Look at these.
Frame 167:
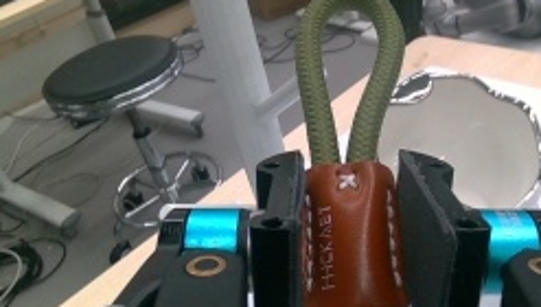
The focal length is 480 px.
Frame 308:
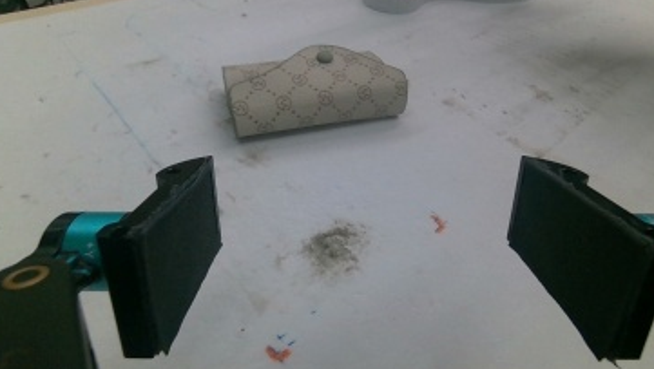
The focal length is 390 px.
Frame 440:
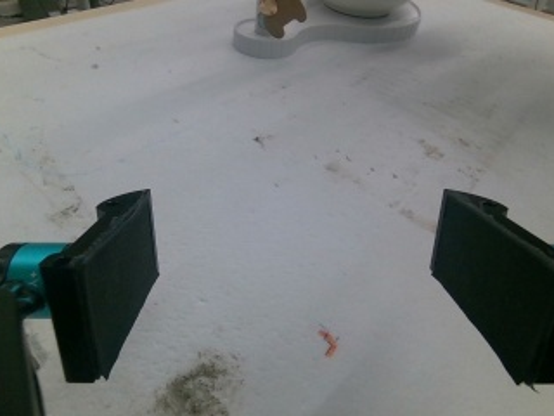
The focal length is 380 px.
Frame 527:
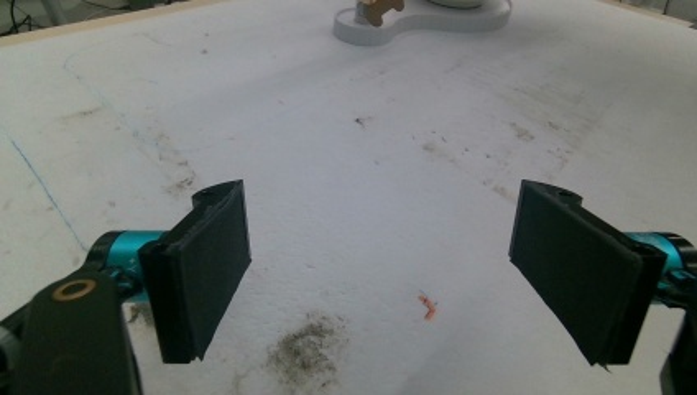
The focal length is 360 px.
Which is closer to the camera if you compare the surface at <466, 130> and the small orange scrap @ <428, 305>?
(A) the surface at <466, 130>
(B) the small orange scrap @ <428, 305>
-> (B) the small orange scrap @ <428, 305>
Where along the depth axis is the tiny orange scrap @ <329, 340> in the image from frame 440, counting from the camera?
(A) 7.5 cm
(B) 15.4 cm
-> (B) 15.4 cm
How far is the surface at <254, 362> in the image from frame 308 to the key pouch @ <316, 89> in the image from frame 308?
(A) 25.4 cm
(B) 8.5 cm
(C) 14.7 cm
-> (C) 14.7 cm
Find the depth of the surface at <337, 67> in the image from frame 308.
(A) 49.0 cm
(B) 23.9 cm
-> (B) 23.9 cm
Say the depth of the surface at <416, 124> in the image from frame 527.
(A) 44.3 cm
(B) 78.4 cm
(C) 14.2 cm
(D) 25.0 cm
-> (D) 25.0 cm
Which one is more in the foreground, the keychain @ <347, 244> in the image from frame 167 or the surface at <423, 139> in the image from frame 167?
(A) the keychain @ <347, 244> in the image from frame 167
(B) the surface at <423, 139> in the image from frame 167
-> (A) the keychain @ <347, 244> in the image from frame 167
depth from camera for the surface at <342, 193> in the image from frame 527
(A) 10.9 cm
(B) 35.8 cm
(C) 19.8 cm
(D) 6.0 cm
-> (C) 19.8 cm
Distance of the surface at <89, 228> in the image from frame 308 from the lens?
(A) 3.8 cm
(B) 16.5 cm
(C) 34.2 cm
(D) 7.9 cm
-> (D) 7.9 cm
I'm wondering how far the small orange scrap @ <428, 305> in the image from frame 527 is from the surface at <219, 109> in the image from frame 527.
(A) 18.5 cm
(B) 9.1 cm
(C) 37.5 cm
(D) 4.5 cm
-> (A) 18.5 cm
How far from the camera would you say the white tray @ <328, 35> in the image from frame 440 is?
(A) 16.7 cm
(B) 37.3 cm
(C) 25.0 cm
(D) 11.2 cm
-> (B) 37.3 cm
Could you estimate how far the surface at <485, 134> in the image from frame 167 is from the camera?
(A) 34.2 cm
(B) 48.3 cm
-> (A) 34.2 cm
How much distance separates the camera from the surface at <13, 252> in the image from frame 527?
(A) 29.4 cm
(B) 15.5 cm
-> (B) 15.5 cm
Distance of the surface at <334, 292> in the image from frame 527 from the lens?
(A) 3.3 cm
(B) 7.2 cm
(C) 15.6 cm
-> (C) 15.6 cm
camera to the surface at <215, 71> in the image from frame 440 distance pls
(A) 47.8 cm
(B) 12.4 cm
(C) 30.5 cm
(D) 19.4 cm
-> (C) 30.5 cm
